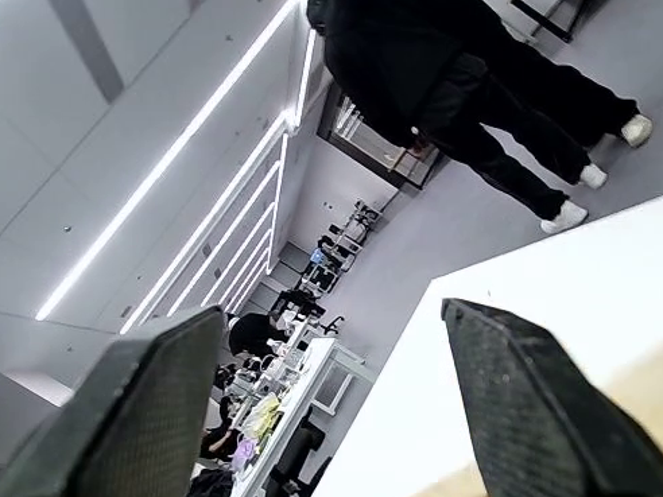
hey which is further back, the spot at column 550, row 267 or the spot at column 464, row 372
My answer is the spot at column 550, row 267.
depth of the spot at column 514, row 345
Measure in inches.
Its depth is about 2.7 inches.
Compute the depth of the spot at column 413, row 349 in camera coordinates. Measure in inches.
Around 29.2 inches.
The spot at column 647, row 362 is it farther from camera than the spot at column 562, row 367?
yep
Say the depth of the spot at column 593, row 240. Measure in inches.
17.5 inches, roughly.
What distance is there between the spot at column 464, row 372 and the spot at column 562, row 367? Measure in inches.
1.2 inches or so.
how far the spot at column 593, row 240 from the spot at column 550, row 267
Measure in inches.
Roughly 2.5 inches in a straight line.
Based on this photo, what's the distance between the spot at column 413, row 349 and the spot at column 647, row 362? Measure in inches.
18.3 inches or so.
